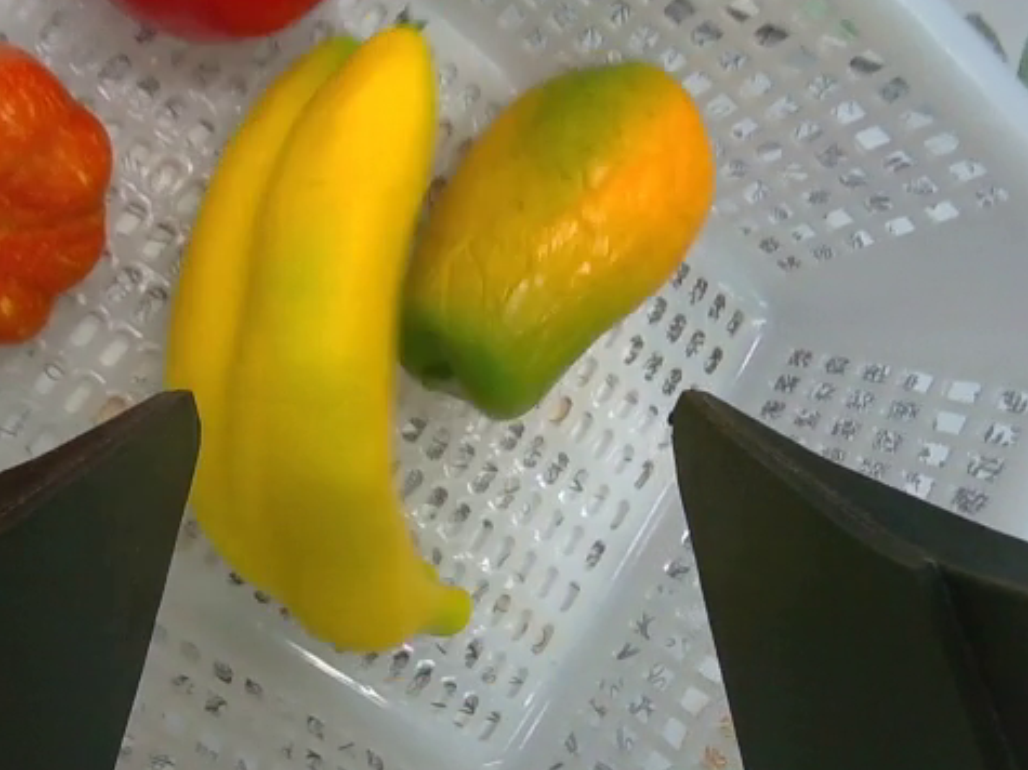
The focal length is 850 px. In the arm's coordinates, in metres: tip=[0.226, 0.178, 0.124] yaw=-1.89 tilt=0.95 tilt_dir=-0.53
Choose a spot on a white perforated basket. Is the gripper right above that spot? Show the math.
White perforated basket: at (903, 280)
Spot straight below the gripper: (384, 401)
Gap right in the image ≈ 0.165 m
Gap up in the image ≈ 0.032 m
Image right, in the arm's axes = (cos(yaw), sin(yaw)) = (cos(-1.89), sin(-1.89)) = (-0.314, -0.949)
Image up, in the arm's axes = (-sin(yaw), cos(yaw)) = (0.949, -0.314)
Move = gap right * image right + gap up * image up = 0.165 * (-0.314, -0.949) + 0.032 * (0.949, -0.314) = (-0.021, -0.167) m
New position = tip + move = (0.226, 0.178) + (-0.021, -0.167) = (0.205, 0.011) m
Length of the move = sqrt((-0.021)^2 + (-0.167)^2) = 0.168 m
Lined up (within 0.02 m)? 0.168 >= 0.02, so no
